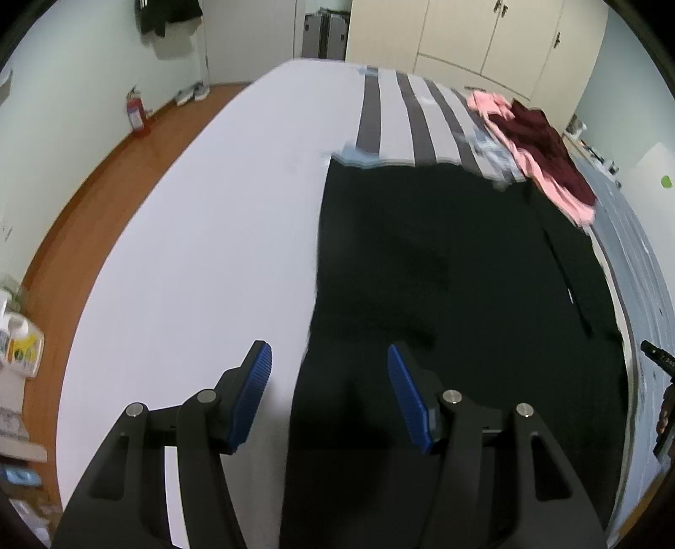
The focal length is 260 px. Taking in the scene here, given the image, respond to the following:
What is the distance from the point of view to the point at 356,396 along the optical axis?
21.2 cm

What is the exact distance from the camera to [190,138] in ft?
4.18

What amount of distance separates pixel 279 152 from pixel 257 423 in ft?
1.25

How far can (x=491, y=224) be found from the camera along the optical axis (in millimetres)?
348

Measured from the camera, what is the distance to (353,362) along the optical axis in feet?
0.75

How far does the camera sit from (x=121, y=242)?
27.3 centimetres

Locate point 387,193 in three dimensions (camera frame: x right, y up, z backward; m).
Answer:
(0.076, 0.113, -0.337)

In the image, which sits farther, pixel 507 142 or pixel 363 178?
pixel 507 142

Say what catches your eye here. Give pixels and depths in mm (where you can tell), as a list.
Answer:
- pink garment (548, 184)
- maroon garment (539, 139)
- bed (202, 236): 289 mm
- wooden floor (97, 202)

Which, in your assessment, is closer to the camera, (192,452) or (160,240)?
(192,452)

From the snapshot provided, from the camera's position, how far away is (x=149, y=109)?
51.62 inches

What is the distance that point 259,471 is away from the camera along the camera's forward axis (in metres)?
0.17

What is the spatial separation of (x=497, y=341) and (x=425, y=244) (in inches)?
5.85

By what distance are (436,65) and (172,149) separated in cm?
166.8

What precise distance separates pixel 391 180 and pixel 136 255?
367 mm

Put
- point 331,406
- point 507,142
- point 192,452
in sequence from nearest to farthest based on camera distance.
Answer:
1. point 192,452
2. point 331,406
3. point 507,142

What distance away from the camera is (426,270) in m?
0.29

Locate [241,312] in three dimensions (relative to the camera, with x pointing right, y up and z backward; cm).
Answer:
(-9.1, -3.6, -24.9)
